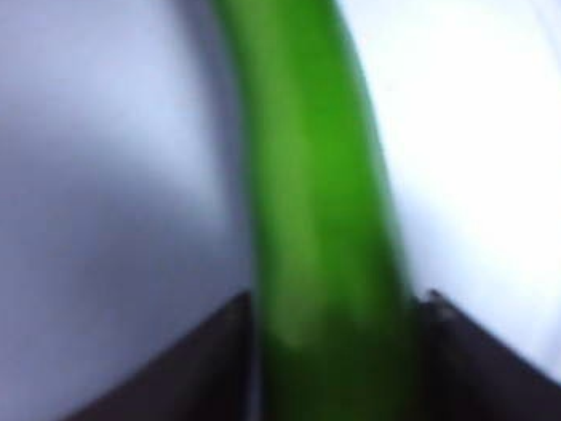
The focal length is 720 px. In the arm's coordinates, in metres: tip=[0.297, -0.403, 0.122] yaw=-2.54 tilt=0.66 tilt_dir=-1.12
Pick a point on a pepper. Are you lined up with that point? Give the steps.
Pepper: pixel (310, 184)
Spot straight below the gripper: (339, 316)
Offset right in the image ≈ -0.007 m
Offset up in the image ≈ 0.020 m
Image right, in the arm's axes = (cos(yaw), sin(yaw)) = (cos(-2.54), sin(-2.54)) = (-0.824, -0.566)
Image up, in the arm's axes = (-sin(yaw), cos(yaw)) = (0.566, -0.824)
Move = offset right × image right + offset up × image up = -0.007 × (-0.824, -0.566) + 0.020 × (0.566, -0.824) = (0.017, -0.013) m
New position = tip + move = (0.297, -0.403) + (0.017, -0.013) = (0.314, -0.416) m
Distance to move = √(0.017² + (-0.013)²) = 0.021 m
Lined up (within 0.02 m)? 0.021 ≥ 0.02, so no
